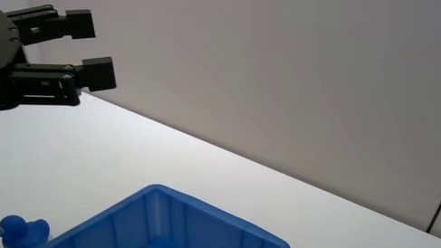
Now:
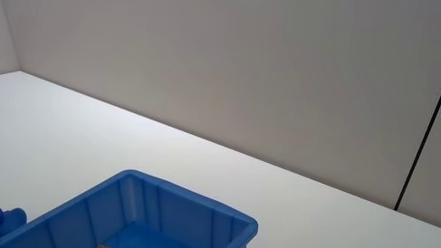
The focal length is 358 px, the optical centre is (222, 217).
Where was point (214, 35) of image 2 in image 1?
[243, 47]
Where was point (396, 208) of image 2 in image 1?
[429, 231]
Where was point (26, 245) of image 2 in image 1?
out of view
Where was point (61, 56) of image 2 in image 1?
hidden
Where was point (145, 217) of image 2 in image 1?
[169, 233]
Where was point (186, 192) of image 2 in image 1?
[215, 210]
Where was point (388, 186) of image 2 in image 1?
[421, 207]
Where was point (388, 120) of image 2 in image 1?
[424, 140]
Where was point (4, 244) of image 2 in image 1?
out of view
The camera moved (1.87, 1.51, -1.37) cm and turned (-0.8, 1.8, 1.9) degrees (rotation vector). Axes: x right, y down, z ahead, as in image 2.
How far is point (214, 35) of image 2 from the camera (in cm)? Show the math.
Same point in image 1: (243, 47)
Lens distortion: small
Corrected for the turn = (243, 47) rotated by (0.8, -1.8, -1.9) degrees = (226, 41)
Parallax in x = 226 - 214 = 12 px
Pixels from centre = 226 - 222 = 4 px
Depth = (focal length * move right - pixels from centre * move ahead) / parallax = (358 * 1.87 - 4 * (-1.37)) / 12 = (669.46 - (-5.48)) / 12 = 674.94 / 12 = 56.2 cm
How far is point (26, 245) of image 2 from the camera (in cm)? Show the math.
Same point in image 1: out of view, so can't triangulate
Estimated depth: about 32.7 cm
